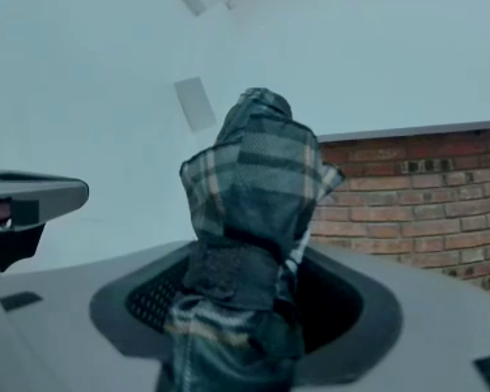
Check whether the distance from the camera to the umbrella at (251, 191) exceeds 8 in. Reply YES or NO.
NO
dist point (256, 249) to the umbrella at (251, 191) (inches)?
About 0.9 in, straight-line.
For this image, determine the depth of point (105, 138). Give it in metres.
Depth: 0.516 m.
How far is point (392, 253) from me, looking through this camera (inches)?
About 25.9 in from the camera.
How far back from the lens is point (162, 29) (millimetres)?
Around 613 mm.
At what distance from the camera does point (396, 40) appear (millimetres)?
Its depth is about 511 mm.
